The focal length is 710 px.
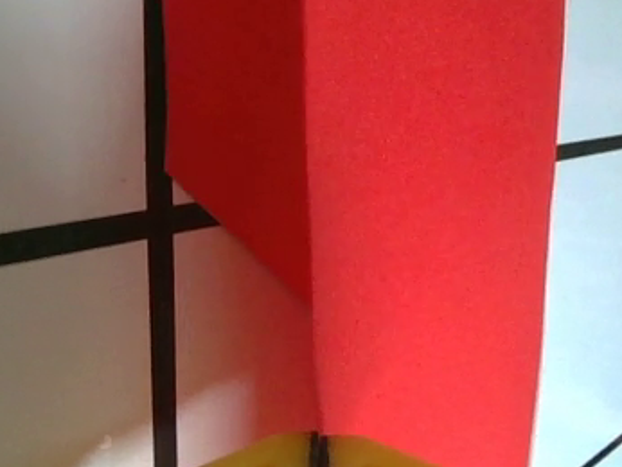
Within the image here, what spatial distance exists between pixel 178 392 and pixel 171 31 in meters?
0.050

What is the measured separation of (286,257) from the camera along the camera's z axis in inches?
4.22

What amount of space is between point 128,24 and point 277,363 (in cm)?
5.8

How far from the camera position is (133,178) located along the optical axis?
90 millimetres

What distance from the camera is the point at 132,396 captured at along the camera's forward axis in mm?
97

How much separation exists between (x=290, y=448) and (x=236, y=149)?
0.130 ft

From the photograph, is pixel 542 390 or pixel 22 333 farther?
pixel 542 390

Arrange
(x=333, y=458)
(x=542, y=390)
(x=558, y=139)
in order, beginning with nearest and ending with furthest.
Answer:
(x=333, y=458) < (x=558, y=139) < (x=542, y=390)

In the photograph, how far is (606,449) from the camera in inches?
8.96

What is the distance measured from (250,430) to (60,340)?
39mm

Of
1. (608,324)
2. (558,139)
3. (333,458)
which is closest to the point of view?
(333,458)

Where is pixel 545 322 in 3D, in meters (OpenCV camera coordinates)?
(0.059, 0.022, 0.179)

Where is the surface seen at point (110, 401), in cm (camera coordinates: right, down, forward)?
(-2.7, 2.2, 9.5)

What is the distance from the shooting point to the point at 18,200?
0.265ft

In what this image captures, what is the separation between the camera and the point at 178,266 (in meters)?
0.098

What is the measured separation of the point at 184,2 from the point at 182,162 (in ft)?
0.068

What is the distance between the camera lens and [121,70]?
8.6cm

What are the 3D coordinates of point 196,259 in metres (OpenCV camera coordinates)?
(-0.016, 0.004, 0.100)

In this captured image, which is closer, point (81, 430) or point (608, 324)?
point (81, 430)

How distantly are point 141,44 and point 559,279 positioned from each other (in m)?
0.129

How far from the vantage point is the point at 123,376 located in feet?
0.315

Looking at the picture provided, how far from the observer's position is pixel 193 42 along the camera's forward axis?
0.090 m

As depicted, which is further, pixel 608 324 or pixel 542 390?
pixel 608 324
